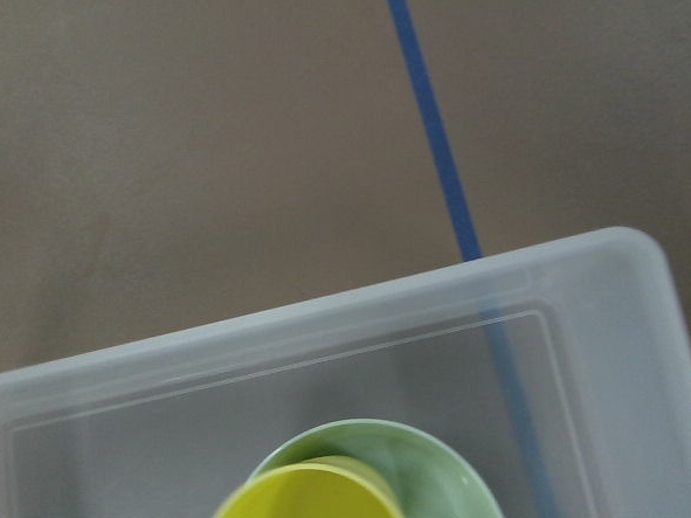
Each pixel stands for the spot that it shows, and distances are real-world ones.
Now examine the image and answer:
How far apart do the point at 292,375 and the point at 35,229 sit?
177 millimetres

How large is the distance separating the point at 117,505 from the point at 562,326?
0.814ft

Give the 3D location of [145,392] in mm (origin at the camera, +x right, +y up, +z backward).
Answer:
(-107, -72, -291)

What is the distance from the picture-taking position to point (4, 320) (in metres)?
0.310

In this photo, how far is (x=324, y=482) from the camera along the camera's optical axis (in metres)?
0.256

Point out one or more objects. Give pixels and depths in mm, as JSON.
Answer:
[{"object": "bowl", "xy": [433, 471], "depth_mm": 266}, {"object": "box wall", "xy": [316, 331], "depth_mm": 284}, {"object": "cup", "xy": [303, 505], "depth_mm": 259}]

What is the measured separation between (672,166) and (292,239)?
202 mm

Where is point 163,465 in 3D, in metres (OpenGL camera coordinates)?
(-0.096, -0.109, -0.284)

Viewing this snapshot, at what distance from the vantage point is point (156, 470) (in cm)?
28.3

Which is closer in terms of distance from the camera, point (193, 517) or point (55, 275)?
point (193, 517)

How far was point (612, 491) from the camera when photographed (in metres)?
0.260

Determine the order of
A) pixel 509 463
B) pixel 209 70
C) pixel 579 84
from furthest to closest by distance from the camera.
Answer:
pixel 209 70 > pixel 579 84 > pixel 509 463

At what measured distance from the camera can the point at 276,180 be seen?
307mm

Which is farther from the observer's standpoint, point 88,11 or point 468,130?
point 88,11

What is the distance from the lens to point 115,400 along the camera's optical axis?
0.957 feet

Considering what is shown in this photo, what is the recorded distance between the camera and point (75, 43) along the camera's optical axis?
1.117ft

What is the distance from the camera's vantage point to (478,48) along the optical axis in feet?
1.006

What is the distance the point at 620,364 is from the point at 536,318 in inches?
1.81
